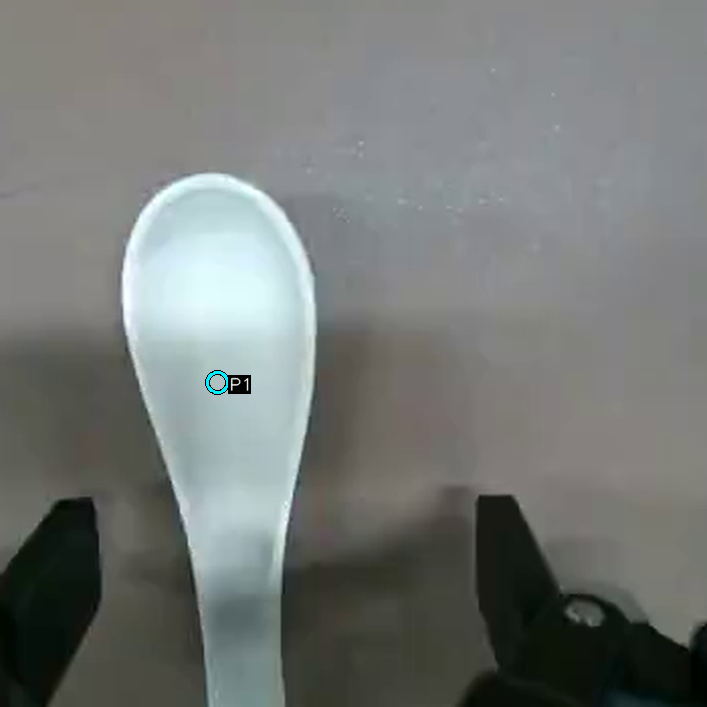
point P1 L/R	Left
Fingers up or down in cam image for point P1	Up
